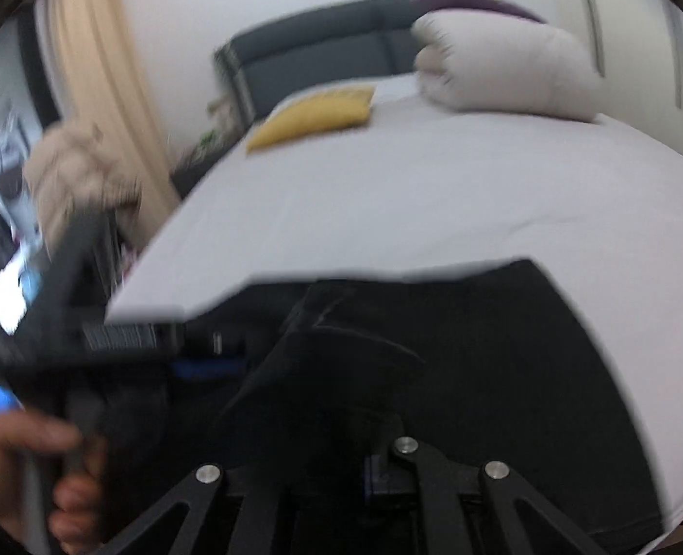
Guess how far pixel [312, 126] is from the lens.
approx. 34.9 inches

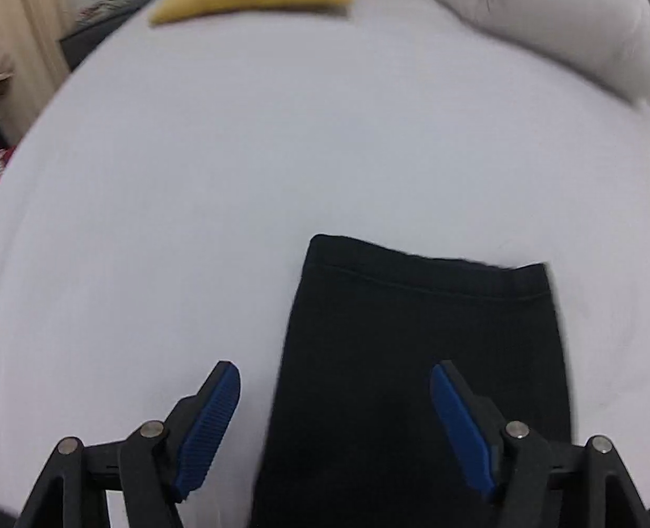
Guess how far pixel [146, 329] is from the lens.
approx. 6.9 inches

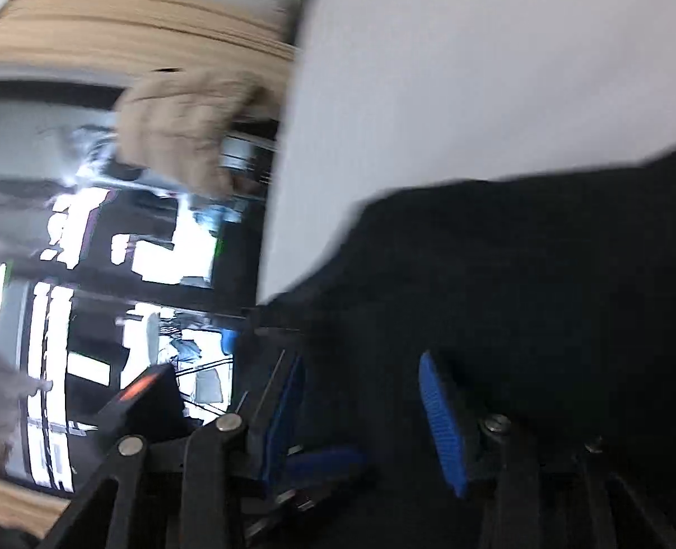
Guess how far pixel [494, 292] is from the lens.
approx. 4.4 inches

